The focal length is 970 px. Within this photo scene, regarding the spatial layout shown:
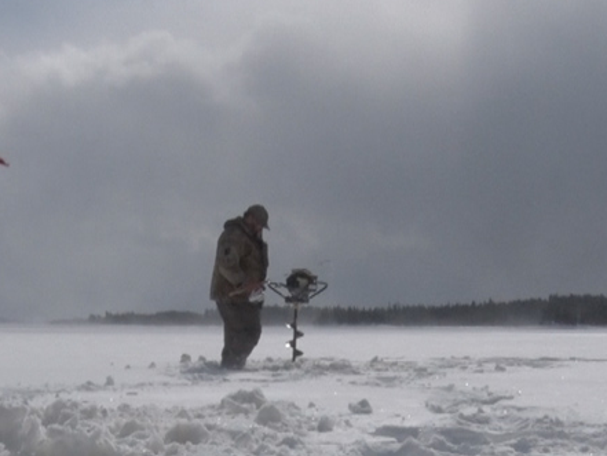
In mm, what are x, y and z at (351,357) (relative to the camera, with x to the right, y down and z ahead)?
(811, 2197, 16421)

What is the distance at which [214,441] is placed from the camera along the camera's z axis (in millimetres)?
6305

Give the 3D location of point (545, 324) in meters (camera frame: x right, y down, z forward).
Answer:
(12.60, 5.10, 51.65)

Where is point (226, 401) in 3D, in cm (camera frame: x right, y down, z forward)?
(-64, 145, 799)

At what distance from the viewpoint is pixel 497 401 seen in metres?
8.93

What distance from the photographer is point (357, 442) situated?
6.40 m

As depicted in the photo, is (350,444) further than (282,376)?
No

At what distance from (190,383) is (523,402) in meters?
4.02

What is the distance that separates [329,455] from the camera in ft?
19.5

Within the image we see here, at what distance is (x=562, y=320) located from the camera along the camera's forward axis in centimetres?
5865

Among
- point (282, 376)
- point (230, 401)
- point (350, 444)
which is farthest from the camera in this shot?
point (282, 376)

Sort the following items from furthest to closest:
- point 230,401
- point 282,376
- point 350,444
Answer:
point 282,376 → point 230,401 → point 350,444

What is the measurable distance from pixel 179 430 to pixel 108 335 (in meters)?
22.5

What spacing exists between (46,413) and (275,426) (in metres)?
1.69

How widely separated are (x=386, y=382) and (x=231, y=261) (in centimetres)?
353

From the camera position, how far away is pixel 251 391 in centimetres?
809

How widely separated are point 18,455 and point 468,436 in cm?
307

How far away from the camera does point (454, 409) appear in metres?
8.32

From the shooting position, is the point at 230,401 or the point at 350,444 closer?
the point at 350,444

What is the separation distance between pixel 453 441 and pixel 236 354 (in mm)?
7471

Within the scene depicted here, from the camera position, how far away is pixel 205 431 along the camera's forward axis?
6.50m

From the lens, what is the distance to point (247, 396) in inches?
317
